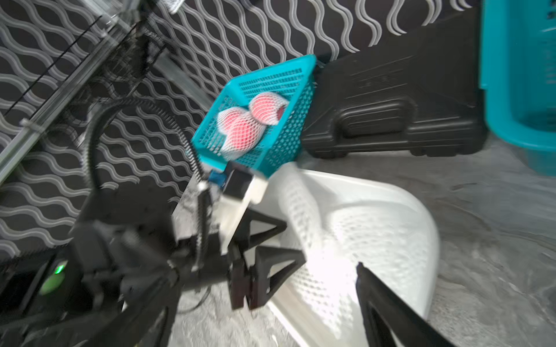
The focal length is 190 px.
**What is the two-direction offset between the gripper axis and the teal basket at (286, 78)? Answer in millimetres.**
35 mm to the right / 63 mm up

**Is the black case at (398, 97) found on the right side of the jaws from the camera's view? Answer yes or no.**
Yes

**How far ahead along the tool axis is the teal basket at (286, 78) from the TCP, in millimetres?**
424 mm

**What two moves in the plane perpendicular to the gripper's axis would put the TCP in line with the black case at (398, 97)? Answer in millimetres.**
168 mm to the right / 53 mm up

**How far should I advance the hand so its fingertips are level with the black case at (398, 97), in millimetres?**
209 mm

